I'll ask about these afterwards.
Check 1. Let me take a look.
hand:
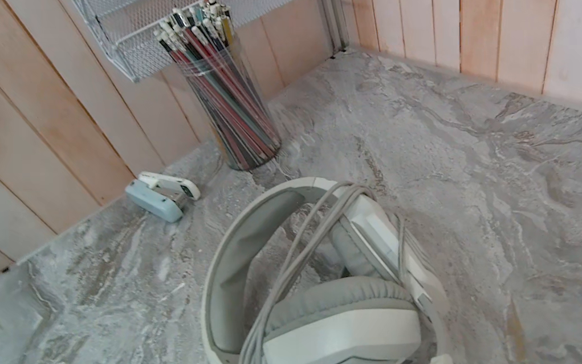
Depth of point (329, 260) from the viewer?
I'd estimate 0.384 m.

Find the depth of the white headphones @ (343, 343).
About 0.211 m.

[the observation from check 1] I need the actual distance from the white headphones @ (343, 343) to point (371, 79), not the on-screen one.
It's about 0.486 m.

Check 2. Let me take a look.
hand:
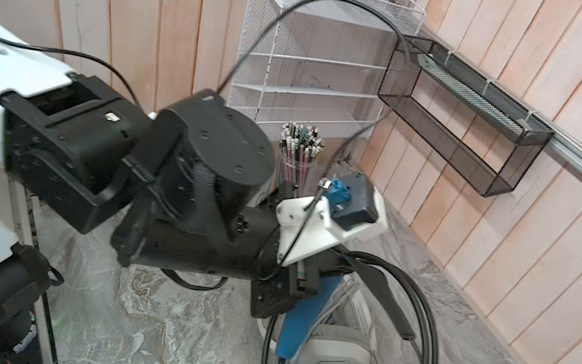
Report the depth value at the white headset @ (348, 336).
About 0.533 m from the camera.

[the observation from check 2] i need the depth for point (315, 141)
Estimated at 0.760 m.

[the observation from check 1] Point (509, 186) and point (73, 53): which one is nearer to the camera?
Point (509, 186) is in front.

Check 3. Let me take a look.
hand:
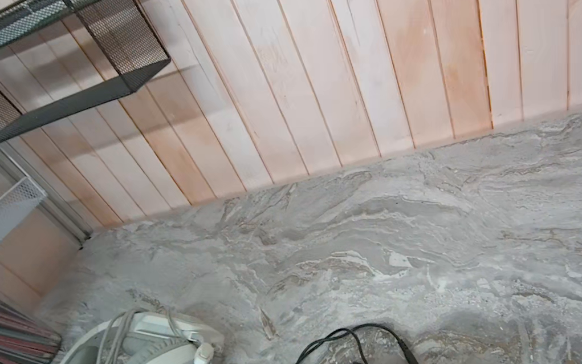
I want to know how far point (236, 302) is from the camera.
Roughly 0.557 m from the viewpoint.

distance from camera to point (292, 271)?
Approximately 0.549 m.

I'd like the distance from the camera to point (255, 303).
Estimated at 0.535 m.

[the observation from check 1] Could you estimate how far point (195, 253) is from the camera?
I'd say 0.463 m.

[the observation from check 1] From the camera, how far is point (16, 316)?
Roughly 0.492 m from the viewpoint.

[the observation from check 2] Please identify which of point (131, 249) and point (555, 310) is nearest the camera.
The closer one is point (131, 249).

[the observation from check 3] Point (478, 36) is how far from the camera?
Its depth is about 0.542 m.

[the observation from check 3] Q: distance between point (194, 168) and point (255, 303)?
0.360 m or so.

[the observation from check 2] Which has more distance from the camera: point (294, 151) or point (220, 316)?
Point (294, 151) is further away.

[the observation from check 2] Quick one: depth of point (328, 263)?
The depth is 0.345 m.

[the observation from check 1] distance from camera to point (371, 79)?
Roughly 0.619 m.

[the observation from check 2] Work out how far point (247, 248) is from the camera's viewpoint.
0.306 m from the camera.

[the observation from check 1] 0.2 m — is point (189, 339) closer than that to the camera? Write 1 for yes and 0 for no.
0

